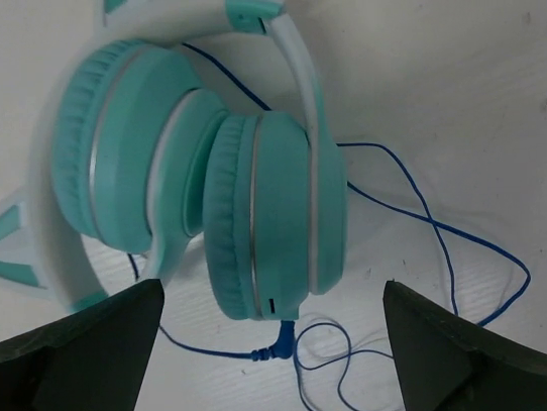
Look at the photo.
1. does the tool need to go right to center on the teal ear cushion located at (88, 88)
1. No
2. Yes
1
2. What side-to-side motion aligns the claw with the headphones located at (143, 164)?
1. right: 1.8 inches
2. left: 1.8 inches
2
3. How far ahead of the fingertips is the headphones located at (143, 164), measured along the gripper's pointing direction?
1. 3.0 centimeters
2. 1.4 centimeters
1
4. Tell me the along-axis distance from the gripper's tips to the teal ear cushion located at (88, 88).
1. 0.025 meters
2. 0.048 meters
2
